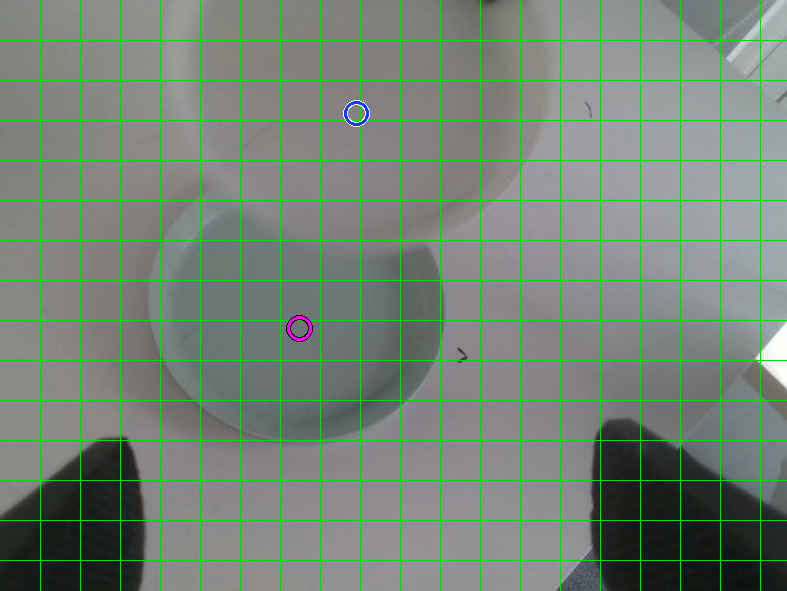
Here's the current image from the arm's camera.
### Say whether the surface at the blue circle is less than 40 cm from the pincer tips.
yep

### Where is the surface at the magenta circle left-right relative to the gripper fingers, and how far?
left: 3.5 cm

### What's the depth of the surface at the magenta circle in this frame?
48.4 cm

